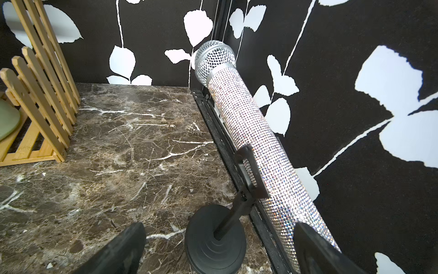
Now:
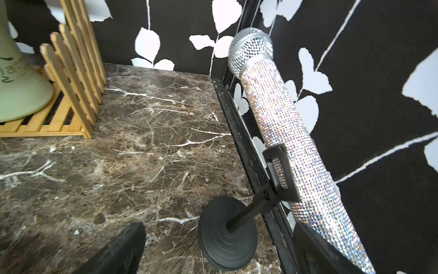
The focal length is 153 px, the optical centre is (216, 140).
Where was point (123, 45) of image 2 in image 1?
[97, 64]
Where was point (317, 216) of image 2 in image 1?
[285, 209]
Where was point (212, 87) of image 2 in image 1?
[192, 98]
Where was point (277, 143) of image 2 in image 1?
[244, 144]
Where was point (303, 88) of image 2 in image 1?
[274, 91]
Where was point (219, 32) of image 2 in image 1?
[193, 45]
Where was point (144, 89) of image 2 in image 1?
[122, 106]
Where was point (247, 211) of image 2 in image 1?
[230, 215]
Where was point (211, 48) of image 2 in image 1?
[188, 61]
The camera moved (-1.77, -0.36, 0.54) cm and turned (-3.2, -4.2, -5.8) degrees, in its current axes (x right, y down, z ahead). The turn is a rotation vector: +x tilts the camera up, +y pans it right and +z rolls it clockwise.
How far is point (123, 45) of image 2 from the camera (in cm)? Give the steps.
Match in image 1: (97, 64)
Lens distortion: small, but non-square pixels can throw off triangulation
Depth ≈ 48.9 cm
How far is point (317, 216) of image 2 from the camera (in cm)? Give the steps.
Match in image 1: (285, 209)
Lens distortion: small, but non-square pixels can throw off triangulation
Depth ≈ 11.8 cm
